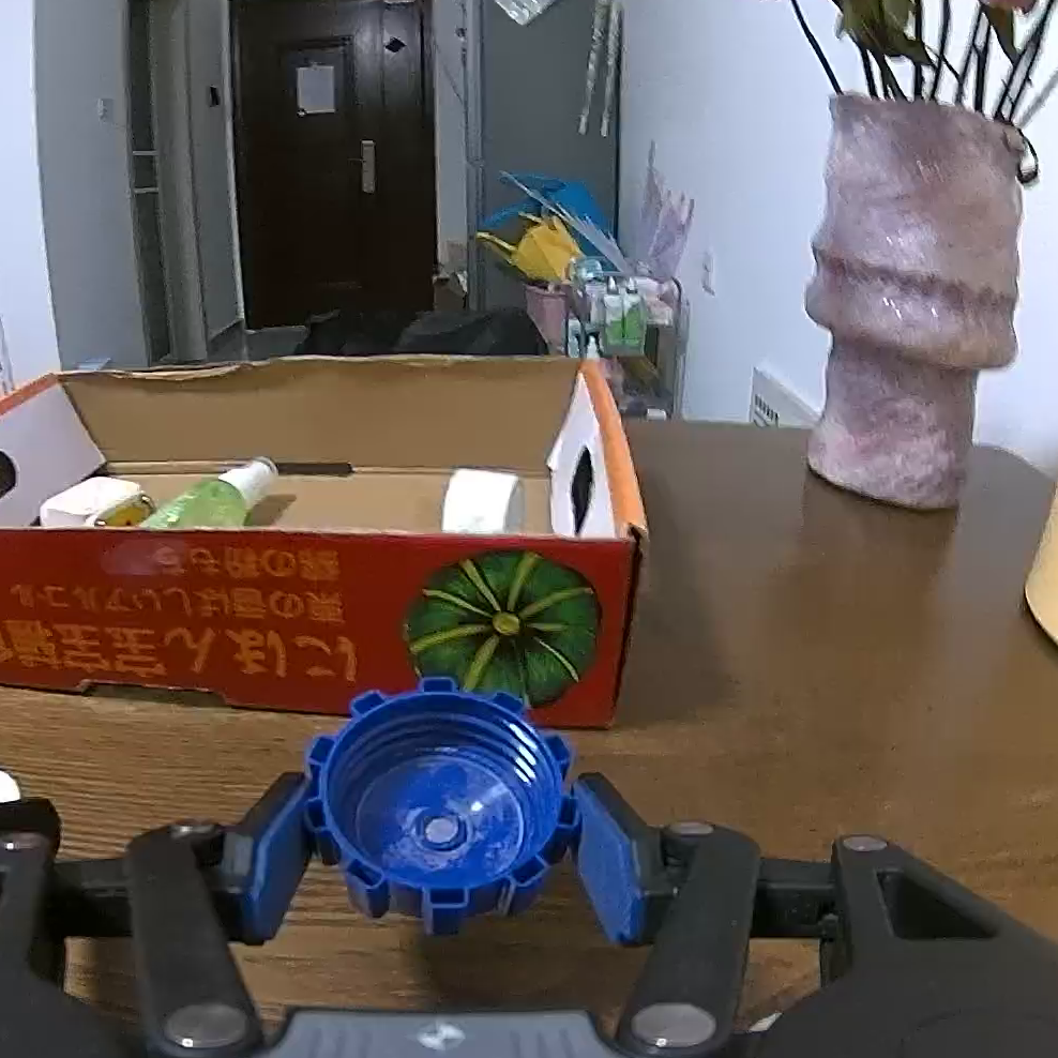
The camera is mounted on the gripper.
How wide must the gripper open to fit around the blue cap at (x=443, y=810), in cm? Looks like 4.5 cm.
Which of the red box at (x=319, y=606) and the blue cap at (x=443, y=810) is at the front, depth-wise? The blue cap, it seems.
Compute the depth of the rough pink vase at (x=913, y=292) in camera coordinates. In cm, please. It's 34.8 cm away.
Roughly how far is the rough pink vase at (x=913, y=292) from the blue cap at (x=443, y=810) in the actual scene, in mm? 381 mm or so.
